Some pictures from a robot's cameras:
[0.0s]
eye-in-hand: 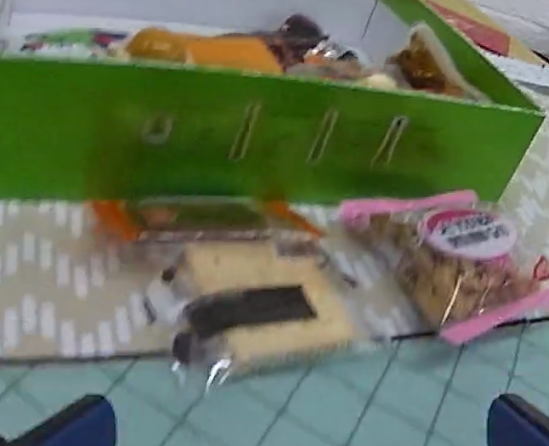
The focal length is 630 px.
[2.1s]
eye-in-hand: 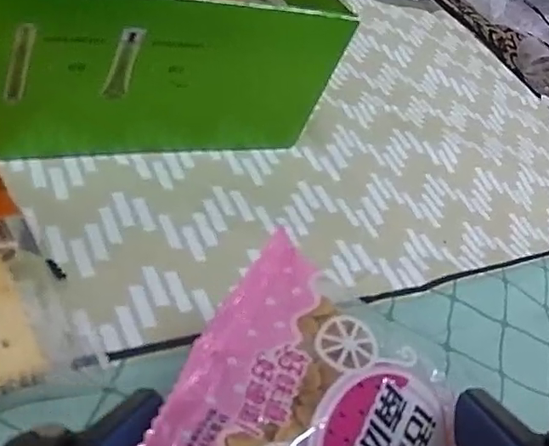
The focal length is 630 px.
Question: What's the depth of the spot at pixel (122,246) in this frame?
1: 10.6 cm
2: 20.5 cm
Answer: 2

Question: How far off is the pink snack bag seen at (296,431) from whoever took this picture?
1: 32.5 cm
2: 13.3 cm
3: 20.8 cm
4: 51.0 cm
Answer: 2

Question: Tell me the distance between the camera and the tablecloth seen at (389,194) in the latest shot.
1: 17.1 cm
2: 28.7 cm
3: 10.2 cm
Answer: 2

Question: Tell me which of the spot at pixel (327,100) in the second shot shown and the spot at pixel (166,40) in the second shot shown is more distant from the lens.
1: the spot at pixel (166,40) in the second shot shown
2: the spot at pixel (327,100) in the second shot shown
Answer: 2

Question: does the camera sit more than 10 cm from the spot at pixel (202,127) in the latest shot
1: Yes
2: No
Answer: 1

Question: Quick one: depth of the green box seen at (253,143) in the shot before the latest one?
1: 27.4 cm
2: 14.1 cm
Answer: 1

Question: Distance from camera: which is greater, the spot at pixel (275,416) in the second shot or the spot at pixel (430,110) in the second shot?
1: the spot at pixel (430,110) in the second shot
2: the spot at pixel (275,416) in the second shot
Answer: 1

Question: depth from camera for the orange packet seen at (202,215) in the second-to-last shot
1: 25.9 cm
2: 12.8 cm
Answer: 1

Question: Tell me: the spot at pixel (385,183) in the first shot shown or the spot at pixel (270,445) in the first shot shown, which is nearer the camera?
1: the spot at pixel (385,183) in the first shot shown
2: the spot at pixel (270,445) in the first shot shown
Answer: 2

